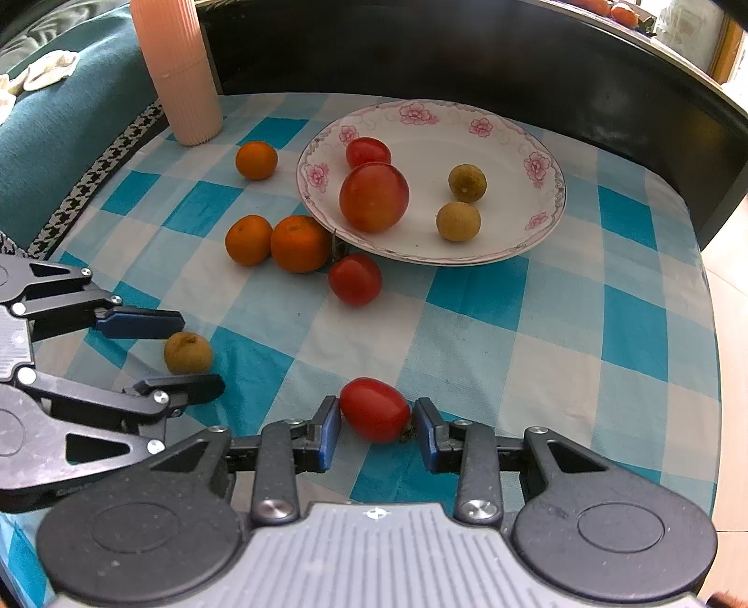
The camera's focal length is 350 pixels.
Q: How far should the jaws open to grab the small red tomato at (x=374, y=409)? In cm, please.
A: 3.0
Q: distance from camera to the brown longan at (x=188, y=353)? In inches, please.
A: 6.4
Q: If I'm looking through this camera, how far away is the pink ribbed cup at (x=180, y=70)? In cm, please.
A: 21.2
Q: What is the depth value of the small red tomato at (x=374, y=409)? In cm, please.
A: 13.1
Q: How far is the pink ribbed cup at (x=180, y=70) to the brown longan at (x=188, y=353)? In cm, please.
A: 25.9
